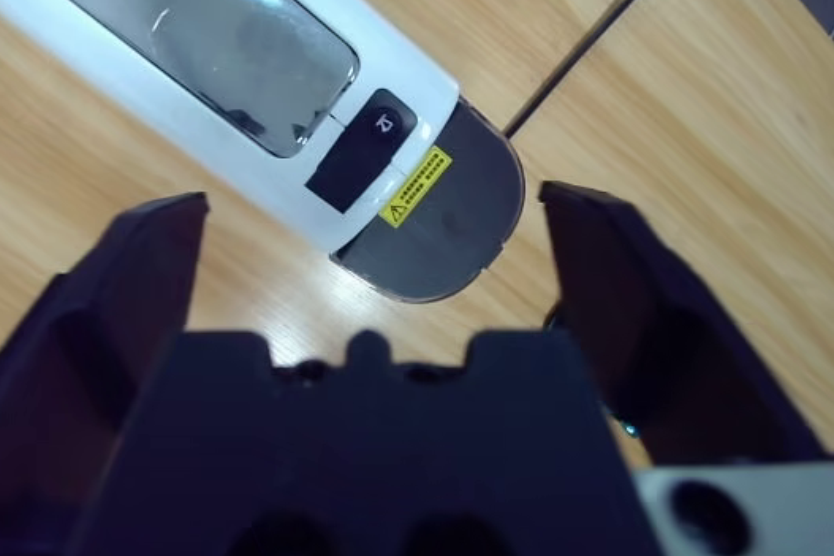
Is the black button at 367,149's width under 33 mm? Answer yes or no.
yes
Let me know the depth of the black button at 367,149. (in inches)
In this image, the depth of the black button at 367,149 is roughly 7.0 in.
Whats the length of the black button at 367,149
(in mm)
End to end, the black button at 367,149 spans about 48 mm.
